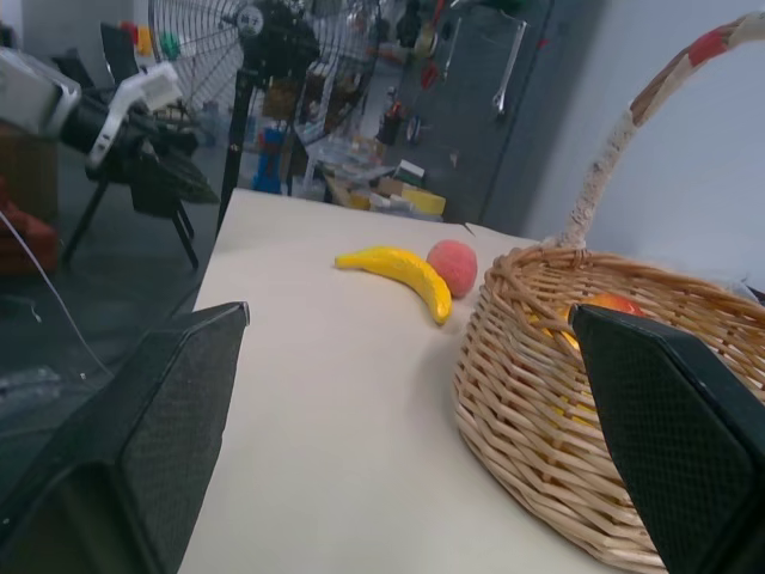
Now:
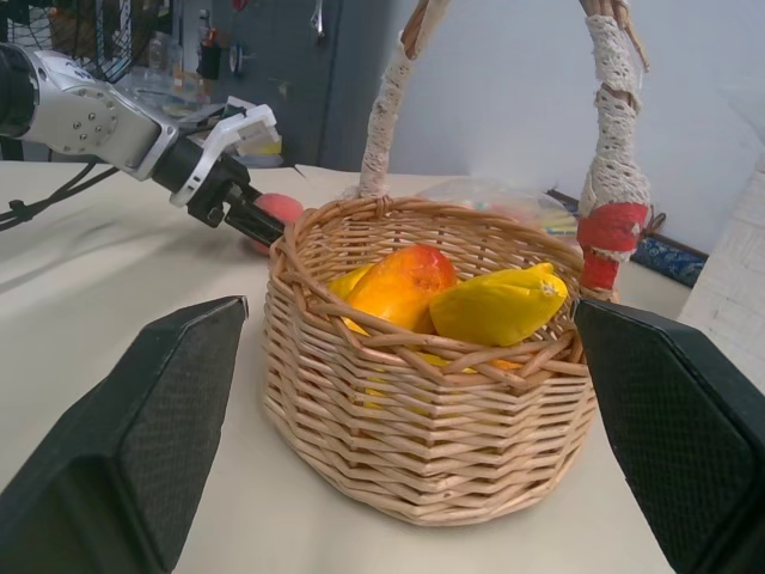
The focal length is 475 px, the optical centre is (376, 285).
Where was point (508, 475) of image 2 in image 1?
hidden
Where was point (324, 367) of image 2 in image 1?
[535, 379]
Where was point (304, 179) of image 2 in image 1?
[473, 237]
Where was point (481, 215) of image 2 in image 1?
[682, 280]
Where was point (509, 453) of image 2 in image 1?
hidden
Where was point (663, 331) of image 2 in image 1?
on the gripper
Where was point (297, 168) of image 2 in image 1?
[466, 225]
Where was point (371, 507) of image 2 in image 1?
[553, 529]
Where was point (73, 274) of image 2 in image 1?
[286, 279]
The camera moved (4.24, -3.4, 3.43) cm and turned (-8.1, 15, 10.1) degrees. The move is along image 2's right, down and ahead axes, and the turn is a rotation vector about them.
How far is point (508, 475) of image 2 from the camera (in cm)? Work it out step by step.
In image 1: hidden, so can't triangulate
Depth ≈ 21.7 cm
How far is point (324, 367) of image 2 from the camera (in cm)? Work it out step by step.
In image 1: (535, 379)
Lens distortion: small
Without the rotation = (535, 379) rotated by (8.1, -15, -10.1) degrees = (411, 291)
Parallax in x = 411 - 324 = 87 px
Pixels from centre = 411 - 376 = 35 px
Depth = (focal length · move right - pixels from centre · move ahead) / parallax = (475 · 4.24 - 35 · 3.43) / 87 = (2014 - 120.05) / 87 = 1893.95 / 87 = 21.8 cm
